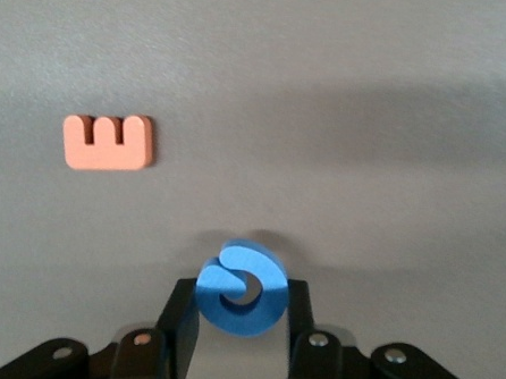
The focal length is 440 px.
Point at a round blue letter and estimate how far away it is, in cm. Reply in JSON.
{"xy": [241, 289], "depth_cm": 15.1}
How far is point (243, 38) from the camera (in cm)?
16.4
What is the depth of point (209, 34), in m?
0.16
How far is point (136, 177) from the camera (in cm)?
17.3
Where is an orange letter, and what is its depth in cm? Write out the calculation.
Pixel: (107, 141)
Edge pixels: (64, 142), (154, 142)
Size in the image = 154 − 64 = 90 px
Real size ≈ 3.4 cm
Distance = focal length × real size ÷ size in the image = 440 × 3.4 ÷ 90 = 16.6 cm
